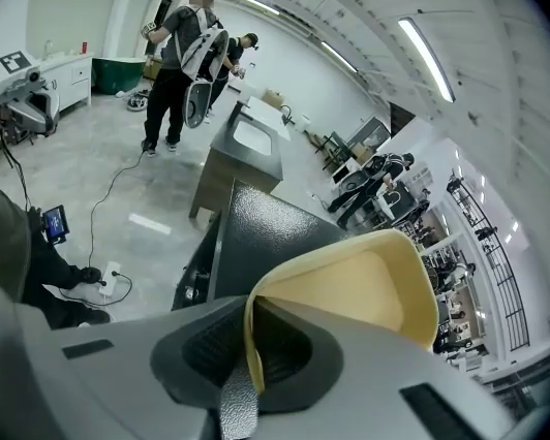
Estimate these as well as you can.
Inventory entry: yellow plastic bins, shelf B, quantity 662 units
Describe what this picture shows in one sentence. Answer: A wide-angle view from a gripper holding a pale yellow container in a large white workshop-like room, with several people standing near tables and equipment.
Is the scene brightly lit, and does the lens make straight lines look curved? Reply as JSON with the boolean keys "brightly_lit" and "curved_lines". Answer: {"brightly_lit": true, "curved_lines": true}
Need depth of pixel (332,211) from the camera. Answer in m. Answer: About 2.99 m
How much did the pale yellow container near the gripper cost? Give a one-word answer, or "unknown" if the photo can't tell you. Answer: Unknown
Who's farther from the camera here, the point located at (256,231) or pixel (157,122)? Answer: Pixel (157,122)
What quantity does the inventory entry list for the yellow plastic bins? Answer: 662 units
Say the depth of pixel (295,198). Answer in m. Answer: About 2.49 m
